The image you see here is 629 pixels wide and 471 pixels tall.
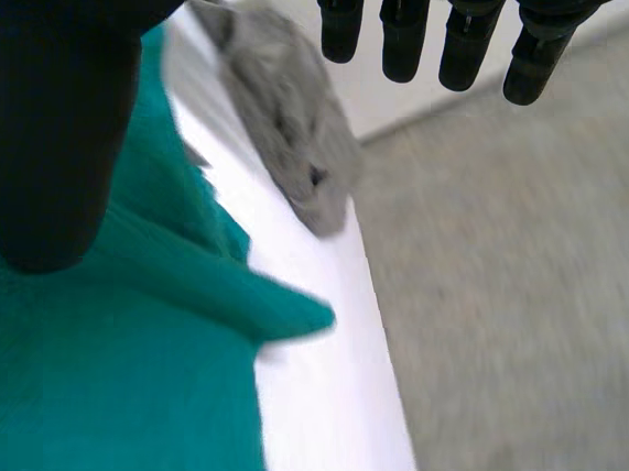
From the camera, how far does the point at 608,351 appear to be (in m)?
0.521

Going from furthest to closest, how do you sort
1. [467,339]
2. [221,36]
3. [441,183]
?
[441,183] > [467,339] > [221,36]

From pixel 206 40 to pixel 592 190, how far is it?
56.3cm

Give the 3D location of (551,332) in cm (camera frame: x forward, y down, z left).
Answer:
(56.1, 12.8, -31.1)

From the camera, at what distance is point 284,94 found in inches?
19.56

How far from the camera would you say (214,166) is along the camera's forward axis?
346mm

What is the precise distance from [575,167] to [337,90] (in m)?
0.410

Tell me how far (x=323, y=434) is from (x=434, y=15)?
64.9cm

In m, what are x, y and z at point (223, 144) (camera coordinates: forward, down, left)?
(0.375, -0.078, 0.078)

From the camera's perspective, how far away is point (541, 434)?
0.513m

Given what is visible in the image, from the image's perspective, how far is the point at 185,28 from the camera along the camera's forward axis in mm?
391

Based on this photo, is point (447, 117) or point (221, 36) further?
point (447, 117)

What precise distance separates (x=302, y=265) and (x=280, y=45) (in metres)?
0.283

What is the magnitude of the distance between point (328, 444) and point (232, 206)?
0.205 metres

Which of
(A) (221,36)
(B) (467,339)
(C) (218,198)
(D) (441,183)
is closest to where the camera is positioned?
(C) (218,198)

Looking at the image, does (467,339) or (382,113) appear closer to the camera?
(467,339)

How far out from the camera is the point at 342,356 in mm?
448

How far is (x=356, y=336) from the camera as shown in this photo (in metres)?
0.521

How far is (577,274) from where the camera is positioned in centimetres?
57.8

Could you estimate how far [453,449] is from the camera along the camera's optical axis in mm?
549

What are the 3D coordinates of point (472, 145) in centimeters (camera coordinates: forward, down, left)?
(75.8, -15.8, -27.7)

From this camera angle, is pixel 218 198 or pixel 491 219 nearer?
pixel 218 198

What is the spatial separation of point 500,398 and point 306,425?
34.2 cm
